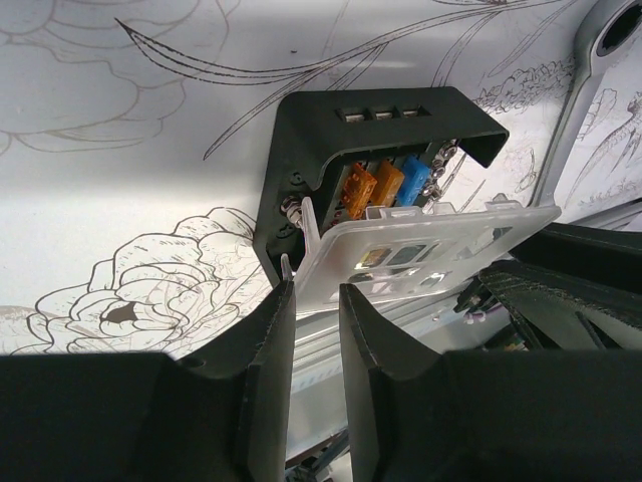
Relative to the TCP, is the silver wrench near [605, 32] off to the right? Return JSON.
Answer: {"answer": true}
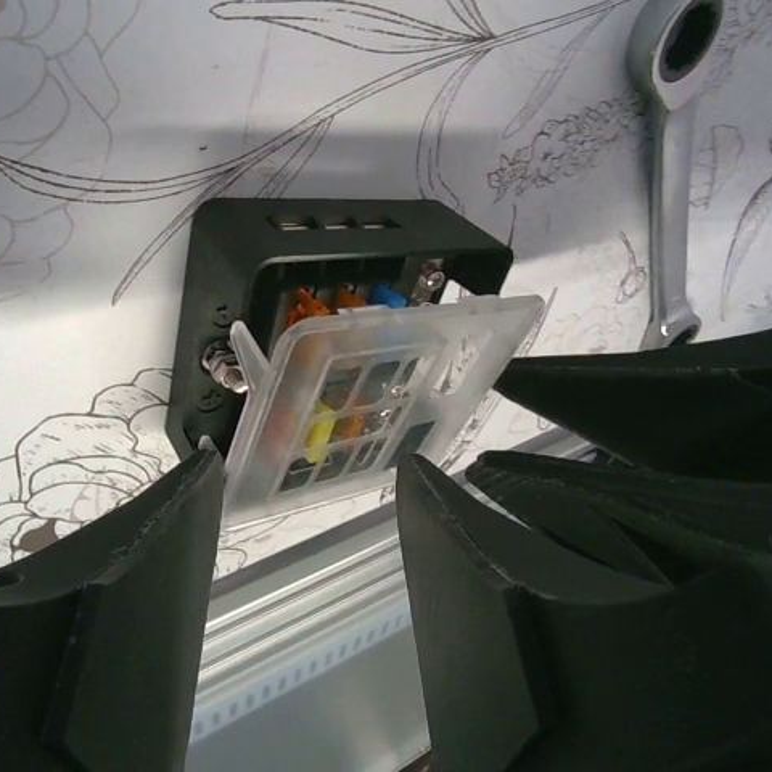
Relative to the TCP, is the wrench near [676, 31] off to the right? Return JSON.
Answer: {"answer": true}
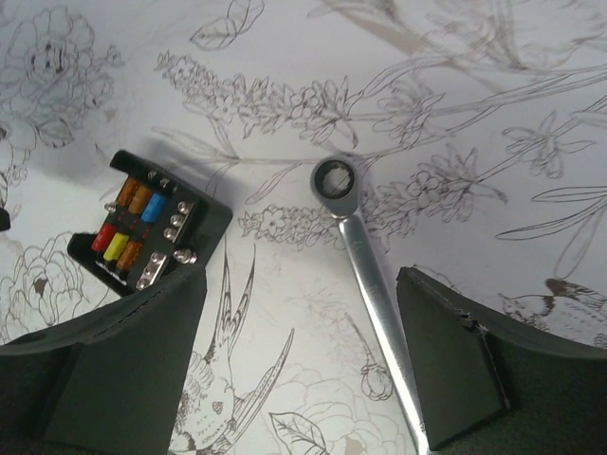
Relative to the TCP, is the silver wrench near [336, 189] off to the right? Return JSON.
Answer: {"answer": true}
